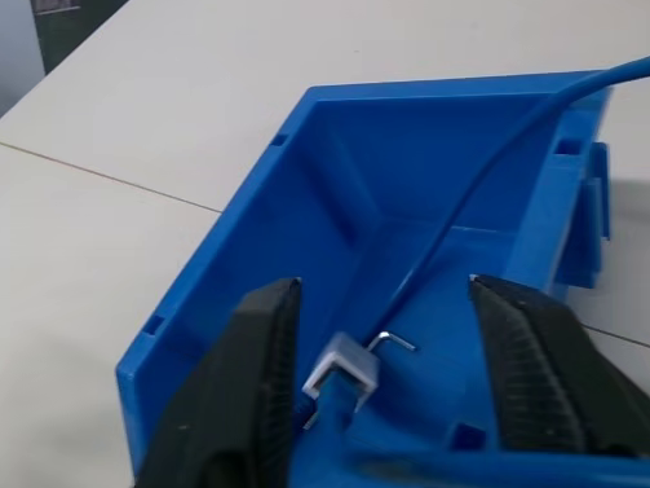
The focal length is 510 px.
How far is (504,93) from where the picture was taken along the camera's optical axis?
6.59 inches

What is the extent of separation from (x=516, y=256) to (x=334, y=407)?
0.10 metres

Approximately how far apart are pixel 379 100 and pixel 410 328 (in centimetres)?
9.9

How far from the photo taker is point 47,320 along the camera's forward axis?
0.37 meters

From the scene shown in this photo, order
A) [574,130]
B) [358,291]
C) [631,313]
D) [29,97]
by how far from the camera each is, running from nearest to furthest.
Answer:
[574,130] < [631,313] < [358,291] < [29,97]

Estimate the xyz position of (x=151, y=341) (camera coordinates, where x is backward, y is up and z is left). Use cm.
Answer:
(-18.3, -3.5, 6.2)

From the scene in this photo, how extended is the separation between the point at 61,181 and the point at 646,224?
1.606 ft

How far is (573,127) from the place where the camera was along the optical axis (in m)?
0.15

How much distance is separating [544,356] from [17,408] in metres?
0.36

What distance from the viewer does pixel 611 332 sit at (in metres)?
0.19

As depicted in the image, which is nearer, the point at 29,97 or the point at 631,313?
the point at 631,313

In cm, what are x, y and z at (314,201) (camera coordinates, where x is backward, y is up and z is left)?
(-23.2, 1.9, 0.5)

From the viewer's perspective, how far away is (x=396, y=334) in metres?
0.23

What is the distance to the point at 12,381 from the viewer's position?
0.35 meters

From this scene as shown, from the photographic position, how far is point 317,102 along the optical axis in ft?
0.72

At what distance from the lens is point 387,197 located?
0.834 ft

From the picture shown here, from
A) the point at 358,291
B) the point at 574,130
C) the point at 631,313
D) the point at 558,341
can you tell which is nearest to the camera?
the point at 558,341

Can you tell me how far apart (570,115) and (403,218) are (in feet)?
0.38

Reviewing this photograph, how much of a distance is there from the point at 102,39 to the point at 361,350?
0.66 meters

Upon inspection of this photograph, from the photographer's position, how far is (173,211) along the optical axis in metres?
0.38

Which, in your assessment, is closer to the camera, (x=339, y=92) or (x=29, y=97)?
(x=339, y=92)

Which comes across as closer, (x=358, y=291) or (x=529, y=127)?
(x=529, y=127)

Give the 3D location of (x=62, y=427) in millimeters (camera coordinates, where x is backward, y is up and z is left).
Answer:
(-299, -108, 154)
